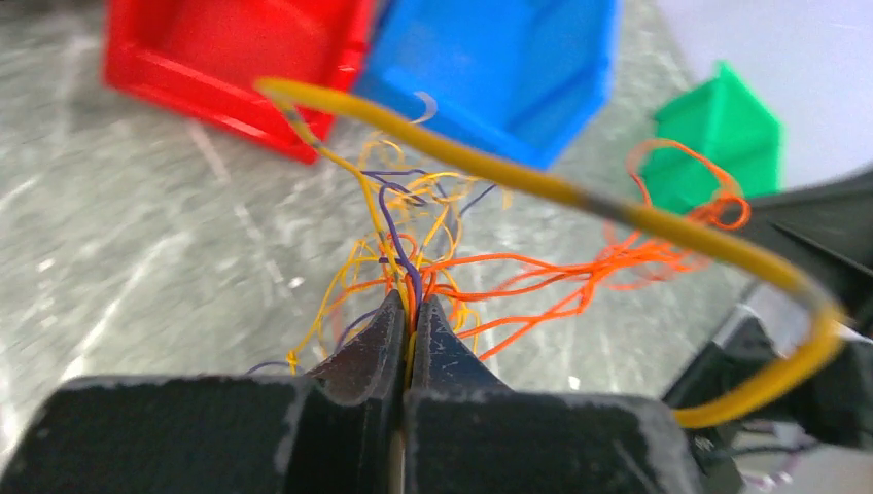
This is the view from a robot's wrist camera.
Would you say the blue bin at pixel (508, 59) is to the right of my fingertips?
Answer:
Yep.
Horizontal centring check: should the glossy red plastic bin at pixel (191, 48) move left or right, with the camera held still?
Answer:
Right.
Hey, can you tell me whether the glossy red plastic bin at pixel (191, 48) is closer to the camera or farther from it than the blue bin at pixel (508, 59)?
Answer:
Closer.
